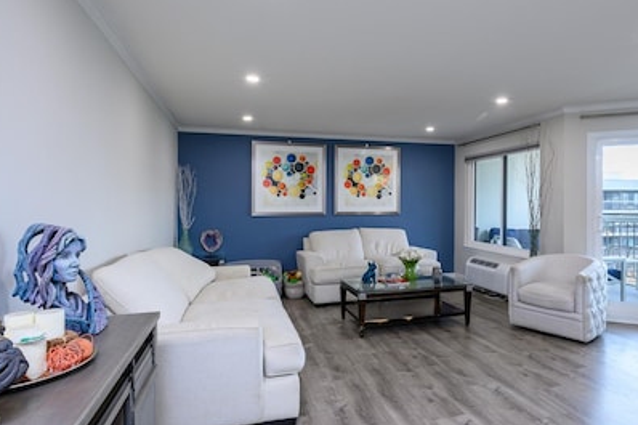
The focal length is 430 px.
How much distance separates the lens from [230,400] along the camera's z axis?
7.97ft

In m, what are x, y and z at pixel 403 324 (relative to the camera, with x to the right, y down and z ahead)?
(0.92, 1.20, 4.48)

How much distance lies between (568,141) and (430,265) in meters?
2.27

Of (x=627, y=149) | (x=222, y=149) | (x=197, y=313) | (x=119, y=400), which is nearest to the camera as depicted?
(x=119, y=400)

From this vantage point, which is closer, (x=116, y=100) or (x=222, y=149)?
(x=116, y=100)

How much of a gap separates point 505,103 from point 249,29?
2.98 meters

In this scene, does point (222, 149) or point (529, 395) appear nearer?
point (529, 395)

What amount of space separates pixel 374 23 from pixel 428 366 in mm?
2509

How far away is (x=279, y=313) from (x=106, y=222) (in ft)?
4.15

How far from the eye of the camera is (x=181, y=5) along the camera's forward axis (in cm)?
264

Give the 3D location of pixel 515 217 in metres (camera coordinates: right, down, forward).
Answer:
(2.86, 0.07, 5.91)

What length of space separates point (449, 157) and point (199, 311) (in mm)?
5281

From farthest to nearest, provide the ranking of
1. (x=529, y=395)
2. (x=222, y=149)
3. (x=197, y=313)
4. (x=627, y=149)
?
(x=222, y=149) → (x=627, y=149) → (x=197, y=313) → (x=529, y=395)

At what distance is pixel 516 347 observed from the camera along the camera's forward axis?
361 centimetres

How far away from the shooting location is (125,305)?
2.50m

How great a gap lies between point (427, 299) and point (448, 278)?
355mm

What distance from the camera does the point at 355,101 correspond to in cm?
467

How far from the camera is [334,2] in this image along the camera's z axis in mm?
2462

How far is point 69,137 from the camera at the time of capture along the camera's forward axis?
7.90ft

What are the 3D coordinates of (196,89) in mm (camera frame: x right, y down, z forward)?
(-1120, -1162, 4432)

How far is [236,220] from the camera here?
653 centimetres

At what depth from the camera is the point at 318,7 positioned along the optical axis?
2532mm

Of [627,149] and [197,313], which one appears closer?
[197,313]
